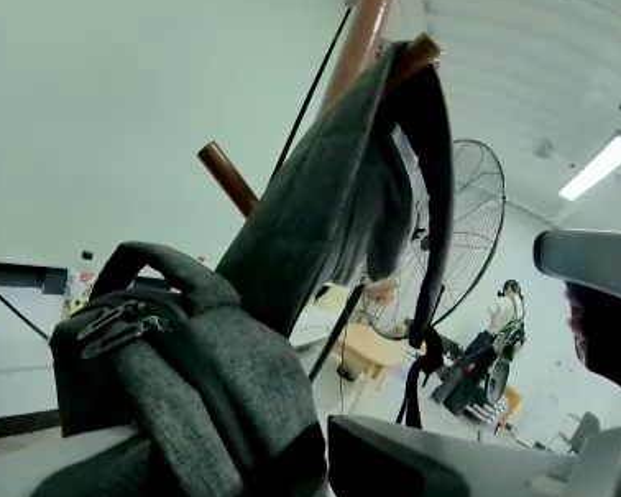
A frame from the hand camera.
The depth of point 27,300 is 41.3 centimeters.
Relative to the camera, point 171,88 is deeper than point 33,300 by 25.6 centimeters.
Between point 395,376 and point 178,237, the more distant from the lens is point 395,376.
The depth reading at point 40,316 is 40.4 centimeters.
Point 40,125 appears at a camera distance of 38.8 centimeters.
